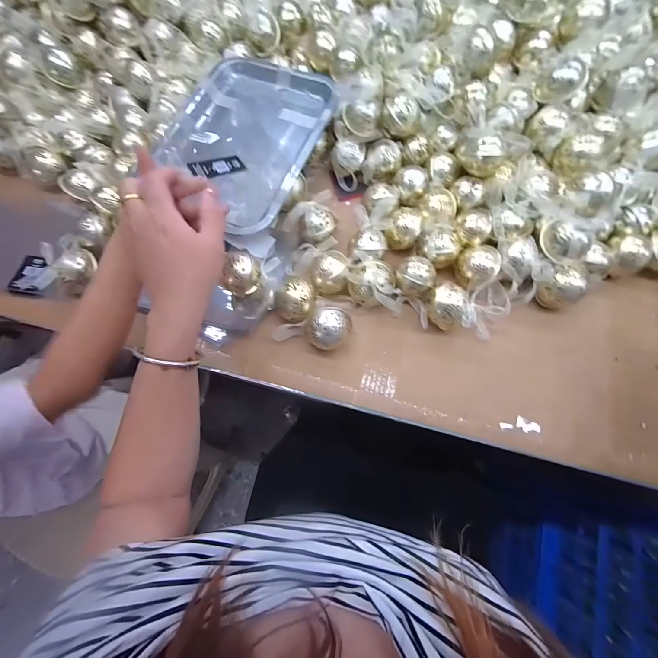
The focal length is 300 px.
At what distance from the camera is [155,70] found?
51.6cm

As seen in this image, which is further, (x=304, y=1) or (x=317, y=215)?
(x=304, y=1)

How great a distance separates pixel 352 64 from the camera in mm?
481

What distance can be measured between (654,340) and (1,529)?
1.84m

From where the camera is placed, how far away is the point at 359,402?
37.9 centimetres

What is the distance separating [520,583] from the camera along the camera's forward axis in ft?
2.15

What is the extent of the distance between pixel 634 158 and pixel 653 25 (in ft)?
0.85

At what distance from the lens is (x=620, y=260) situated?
405 mm

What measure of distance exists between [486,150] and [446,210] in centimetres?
8.9

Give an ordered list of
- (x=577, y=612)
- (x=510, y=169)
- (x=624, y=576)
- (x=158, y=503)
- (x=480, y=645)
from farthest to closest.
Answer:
(x=577, y=612) > (x=624, y=576) > (x=510, y=169) > (x=158, y=503) > (x=480, y=645)

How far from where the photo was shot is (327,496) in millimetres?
618

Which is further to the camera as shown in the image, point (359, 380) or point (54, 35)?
point (54, 35)

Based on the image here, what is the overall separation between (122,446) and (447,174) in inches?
20.94

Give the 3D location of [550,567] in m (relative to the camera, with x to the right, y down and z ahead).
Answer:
(0.451, 0.486, 0.612)

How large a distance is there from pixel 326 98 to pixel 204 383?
0.64 metres

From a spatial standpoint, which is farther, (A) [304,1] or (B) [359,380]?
(A) [304,1]

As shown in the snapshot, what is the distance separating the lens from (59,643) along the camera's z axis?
173 mm

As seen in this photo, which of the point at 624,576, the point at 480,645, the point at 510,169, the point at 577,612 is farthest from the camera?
the point at 577,612

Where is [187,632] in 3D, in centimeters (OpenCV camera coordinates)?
(-8.1, 17.4, 17.2)

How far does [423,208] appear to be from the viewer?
43.5cm

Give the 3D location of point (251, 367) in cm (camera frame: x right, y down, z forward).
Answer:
(-10.2, 5.0, 39.6)

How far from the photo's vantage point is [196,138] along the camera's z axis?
1.446 feet

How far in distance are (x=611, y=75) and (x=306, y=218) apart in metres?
0.46
